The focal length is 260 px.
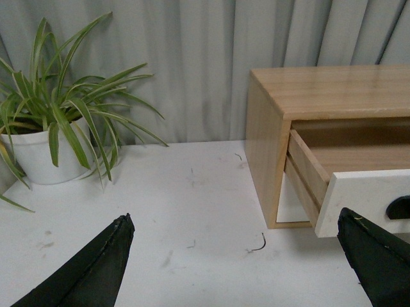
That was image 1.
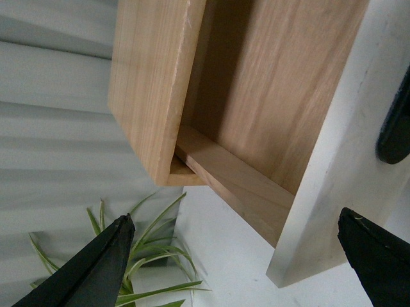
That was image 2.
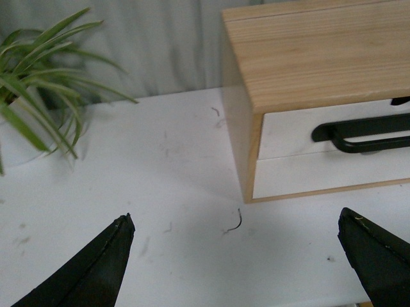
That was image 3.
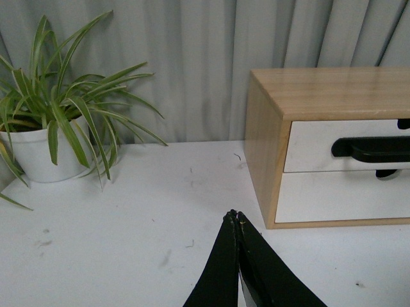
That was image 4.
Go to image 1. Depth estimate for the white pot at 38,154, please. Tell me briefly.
49 centimetres.
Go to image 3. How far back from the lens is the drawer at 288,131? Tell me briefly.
27 centimetres.
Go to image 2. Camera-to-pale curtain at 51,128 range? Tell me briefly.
Somewhere near 43 centimetres.
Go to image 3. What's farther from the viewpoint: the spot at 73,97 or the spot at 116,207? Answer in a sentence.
The spot at 73,97 is more distant.
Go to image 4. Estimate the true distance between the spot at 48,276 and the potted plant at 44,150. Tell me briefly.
Close to 24 centimetres.
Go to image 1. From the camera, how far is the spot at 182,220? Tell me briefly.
Roughly 44 centimetres from the viewpoint.
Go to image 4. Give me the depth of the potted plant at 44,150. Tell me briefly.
Looks like 49 centimetres.
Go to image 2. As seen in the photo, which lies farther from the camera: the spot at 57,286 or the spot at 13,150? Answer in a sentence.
The spot at 13,150 is deeper.
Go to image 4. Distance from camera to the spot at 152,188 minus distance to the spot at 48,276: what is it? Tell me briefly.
Just about 17 centimetres.
